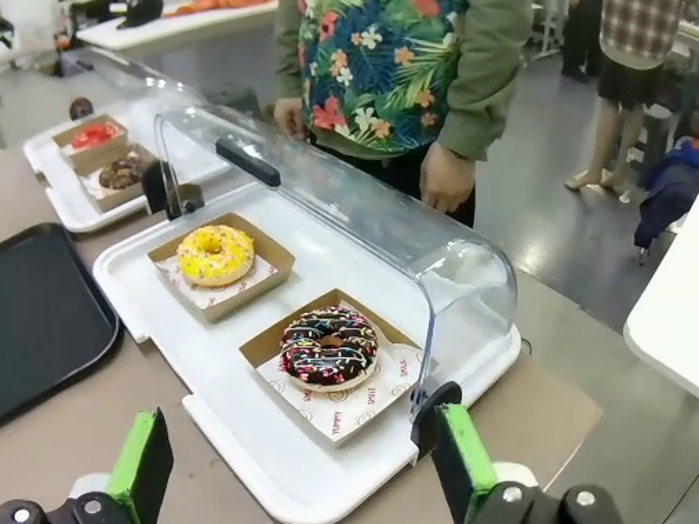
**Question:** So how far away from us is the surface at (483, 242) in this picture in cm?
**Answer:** 39.0

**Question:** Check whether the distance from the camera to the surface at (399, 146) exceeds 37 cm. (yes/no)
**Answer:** yes

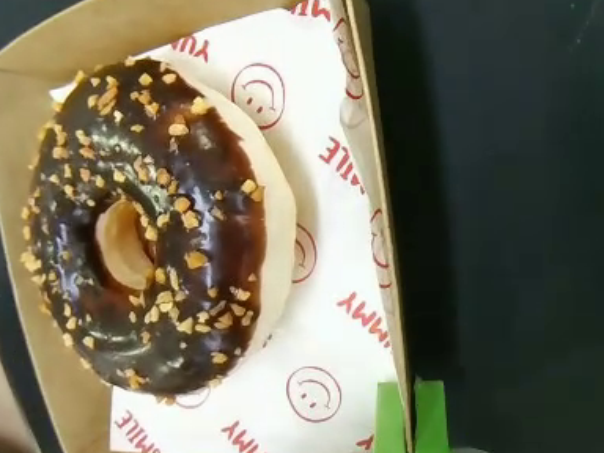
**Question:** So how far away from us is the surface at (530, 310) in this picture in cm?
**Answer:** 15.2

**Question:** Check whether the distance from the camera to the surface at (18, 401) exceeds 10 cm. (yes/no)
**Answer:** yes

